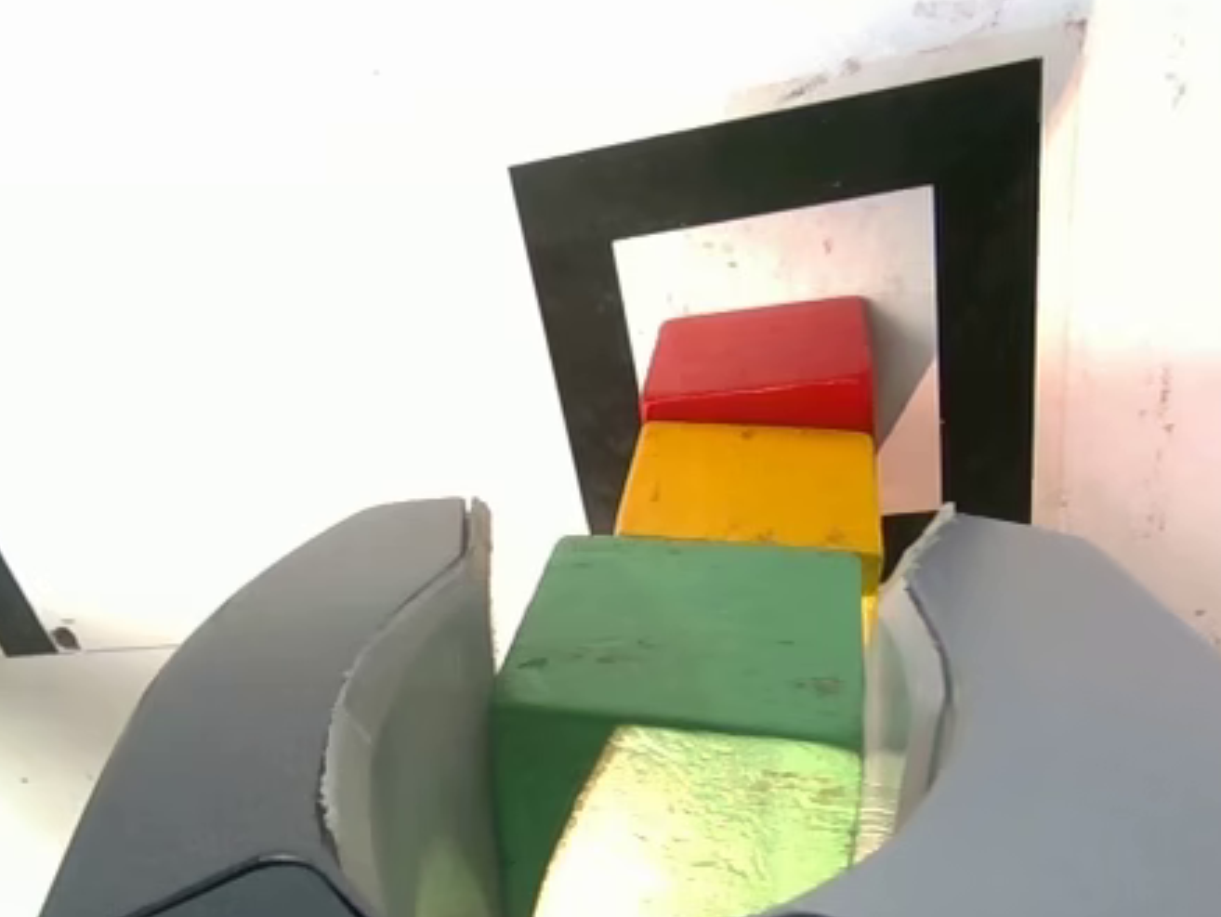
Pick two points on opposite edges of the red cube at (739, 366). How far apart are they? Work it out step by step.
Actual span ≈ 4.1 cm
Opposite edges: (650, 366), (871, 366)
Span in pixels = 871 - 650 = 221 px
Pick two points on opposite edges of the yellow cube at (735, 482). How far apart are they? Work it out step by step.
Actual span ≈ 4.3 cm
Opposite edges: (637, 459), (878, 516)
Span in pixels = √((878 - 637)² + (516 - 459)²) = 248 px
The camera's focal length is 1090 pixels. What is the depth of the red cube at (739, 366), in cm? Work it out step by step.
Distance from the camera = focal length × actual span / span in pixels = 1090 × 4.1 / 221 = 20.2 cm
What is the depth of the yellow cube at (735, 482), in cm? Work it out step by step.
Distance from the camera = focal length × actual span / span in pixels = 1090 × 4.3 / 248 = 18.9 cm
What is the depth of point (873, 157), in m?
0.200
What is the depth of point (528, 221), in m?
0.222
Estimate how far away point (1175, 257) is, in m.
0.199
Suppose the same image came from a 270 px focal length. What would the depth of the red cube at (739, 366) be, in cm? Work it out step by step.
Distance from the camera = focal length × actual span / span in pixels = 270 × 4.1 / 221 = 5.0 cm
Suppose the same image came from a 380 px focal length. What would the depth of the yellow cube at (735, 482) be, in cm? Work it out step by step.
Distance from the camera = focal length × actual span / span in pixels = 380 × 4.3 / 248 = 6.6 cm
